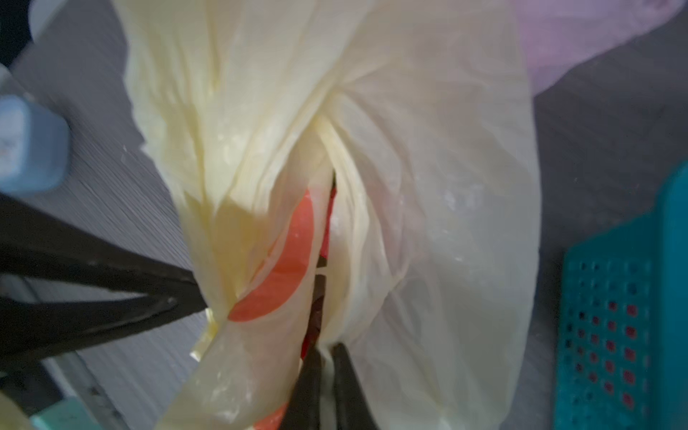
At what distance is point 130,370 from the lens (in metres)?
0.24

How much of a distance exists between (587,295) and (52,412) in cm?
47.8

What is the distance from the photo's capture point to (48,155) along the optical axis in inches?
10.70

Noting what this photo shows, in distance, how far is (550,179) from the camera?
0.20 meters

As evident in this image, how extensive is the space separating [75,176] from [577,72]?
527 mm

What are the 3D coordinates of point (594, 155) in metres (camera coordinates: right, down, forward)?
(0.211, -0.046, 0.195)

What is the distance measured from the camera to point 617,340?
5.20 inches

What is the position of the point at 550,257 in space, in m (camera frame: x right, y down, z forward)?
(0.173, 0.031, 0.193)

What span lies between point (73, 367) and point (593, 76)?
559 mm

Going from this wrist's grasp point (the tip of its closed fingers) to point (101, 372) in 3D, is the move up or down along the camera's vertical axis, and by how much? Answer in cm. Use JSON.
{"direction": "down", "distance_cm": 10.1}

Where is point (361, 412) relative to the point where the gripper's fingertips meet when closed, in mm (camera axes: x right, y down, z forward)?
(6, -4, -34)

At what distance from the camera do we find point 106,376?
0.813 feet

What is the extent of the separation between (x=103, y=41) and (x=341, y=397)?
456 millimetres

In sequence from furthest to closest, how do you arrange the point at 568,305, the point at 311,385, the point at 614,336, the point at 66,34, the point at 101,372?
the point at 66,34, the point at 101,372, the point at 568,305, the point at 614,336, the point at 311,385

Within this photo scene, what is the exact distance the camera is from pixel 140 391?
239 millimetres

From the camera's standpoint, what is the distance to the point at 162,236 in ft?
0.85

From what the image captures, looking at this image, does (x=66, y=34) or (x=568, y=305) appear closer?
(x=568, y=305)

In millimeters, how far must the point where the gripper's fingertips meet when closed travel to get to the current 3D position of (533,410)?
195

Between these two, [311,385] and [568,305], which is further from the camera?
[568,305]

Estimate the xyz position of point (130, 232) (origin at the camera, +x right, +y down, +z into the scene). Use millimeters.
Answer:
(-226, 16, 267)

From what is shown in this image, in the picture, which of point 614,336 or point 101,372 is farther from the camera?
point 101,372

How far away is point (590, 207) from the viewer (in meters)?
0.19

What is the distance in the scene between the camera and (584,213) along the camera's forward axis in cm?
19.2

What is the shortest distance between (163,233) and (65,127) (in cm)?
18.8

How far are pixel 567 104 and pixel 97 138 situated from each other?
488mm

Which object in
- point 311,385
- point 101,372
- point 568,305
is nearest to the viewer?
point 311,385

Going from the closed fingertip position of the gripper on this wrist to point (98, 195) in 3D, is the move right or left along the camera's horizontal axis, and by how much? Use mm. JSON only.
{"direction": "left", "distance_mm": 275}
